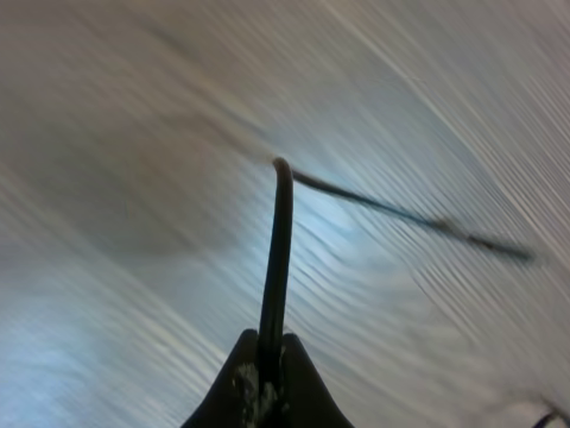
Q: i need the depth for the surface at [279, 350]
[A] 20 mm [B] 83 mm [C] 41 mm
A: B
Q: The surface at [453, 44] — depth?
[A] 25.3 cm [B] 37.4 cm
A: A
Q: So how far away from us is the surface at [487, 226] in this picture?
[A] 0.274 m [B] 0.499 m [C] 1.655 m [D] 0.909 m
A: A
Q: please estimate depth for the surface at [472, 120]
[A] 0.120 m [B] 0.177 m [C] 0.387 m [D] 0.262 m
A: D
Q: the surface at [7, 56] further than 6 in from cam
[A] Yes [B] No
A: A
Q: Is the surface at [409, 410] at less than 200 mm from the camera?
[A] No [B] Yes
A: A
